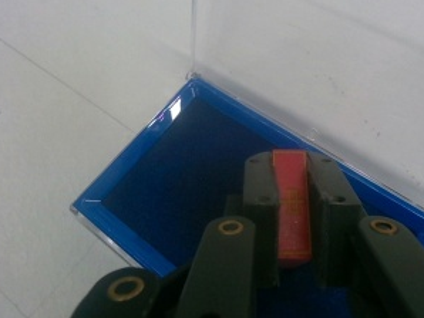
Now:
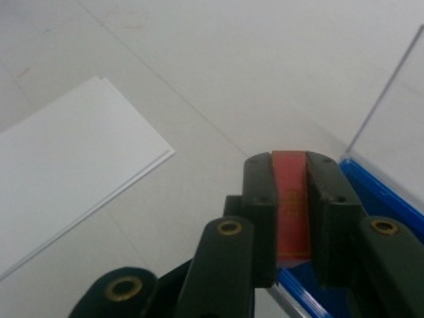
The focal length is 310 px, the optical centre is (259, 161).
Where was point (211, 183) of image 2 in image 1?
[45, 140]
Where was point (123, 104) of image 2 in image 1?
out of view
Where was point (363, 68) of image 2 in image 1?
out of view
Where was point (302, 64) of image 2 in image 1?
out of view
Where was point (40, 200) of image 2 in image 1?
out of view
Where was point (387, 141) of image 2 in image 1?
[254, 53]
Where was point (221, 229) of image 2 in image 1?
on the gripper
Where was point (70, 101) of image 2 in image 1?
out of view
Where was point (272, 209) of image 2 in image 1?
on the gripper
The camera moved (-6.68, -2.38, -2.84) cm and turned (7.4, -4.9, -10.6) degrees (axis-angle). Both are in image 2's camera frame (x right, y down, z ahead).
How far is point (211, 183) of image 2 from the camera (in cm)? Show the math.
Match in image 1: (45, 140)
Lens distortion: small
Without the rotation = (45, 140) rotated by (-7.4, 4.9, 10.6) degrees = (87, 146)
Shift in x = 87 - 211 = -124 px
Pixels from centre = 87 - 259 = -172 px
Depth = (focal length * move right - pixels from centre * move ahead) / shift = (310 * (-6.68) - (-172) * (-2.84)) / (-124) = (-2070.8 - 488.48) / (-124) = -2559.28 / (-124) = 20.6 cm
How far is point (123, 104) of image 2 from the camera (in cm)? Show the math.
Match in image 1: out of view, so can't triangulate
Depth ≈ 24.2 cm
